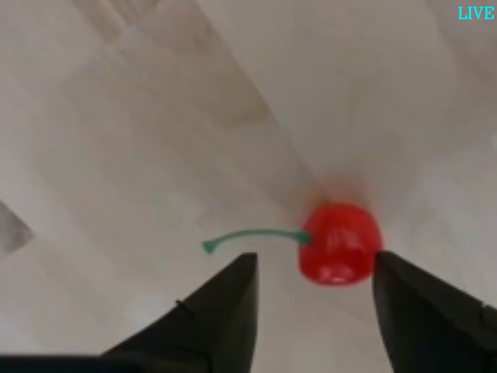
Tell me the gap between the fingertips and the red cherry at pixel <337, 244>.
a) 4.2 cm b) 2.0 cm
b
